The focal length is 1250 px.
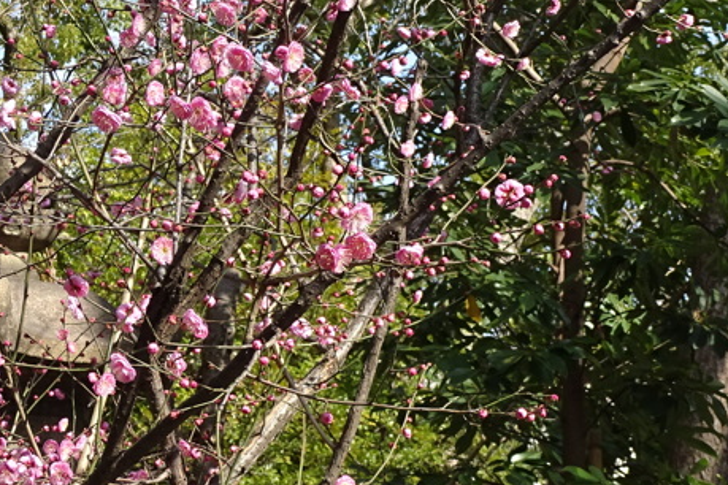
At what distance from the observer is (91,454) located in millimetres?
3364

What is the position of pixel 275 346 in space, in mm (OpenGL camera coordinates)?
(-234, -270, -3297)

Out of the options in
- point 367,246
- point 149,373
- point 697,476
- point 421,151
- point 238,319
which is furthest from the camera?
point 697,476

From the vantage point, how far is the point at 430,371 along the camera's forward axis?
18.1 feet

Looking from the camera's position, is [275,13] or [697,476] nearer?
[275,13]

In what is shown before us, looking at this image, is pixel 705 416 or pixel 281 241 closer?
pixel 281 241

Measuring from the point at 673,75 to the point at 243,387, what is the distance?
2.23 meters

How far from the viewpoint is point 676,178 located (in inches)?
234

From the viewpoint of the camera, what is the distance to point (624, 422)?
537cm

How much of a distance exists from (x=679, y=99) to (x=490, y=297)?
110 cm

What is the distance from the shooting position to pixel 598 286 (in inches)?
213

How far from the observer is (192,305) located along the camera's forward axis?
284 centimetres

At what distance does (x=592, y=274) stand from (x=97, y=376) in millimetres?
3194

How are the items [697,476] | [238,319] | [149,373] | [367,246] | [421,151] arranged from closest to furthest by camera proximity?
[367,246], [149,373], [238,319], [421,151], [697,476]

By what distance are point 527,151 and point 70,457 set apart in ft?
8.60

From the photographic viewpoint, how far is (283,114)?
242 cm

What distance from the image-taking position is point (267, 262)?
3.13m

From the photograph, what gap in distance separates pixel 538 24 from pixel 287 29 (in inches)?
86.8

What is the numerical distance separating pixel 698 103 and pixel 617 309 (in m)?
1.03

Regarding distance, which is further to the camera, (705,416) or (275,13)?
(705,416)

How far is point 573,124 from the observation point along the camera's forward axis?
5329 mm

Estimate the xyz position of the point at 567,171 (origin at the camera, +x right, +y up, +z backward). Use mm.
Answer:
(814, 288, -5102)

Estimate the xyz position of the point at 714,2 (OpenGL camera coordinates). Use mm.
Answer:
(1428, 984, -5154)
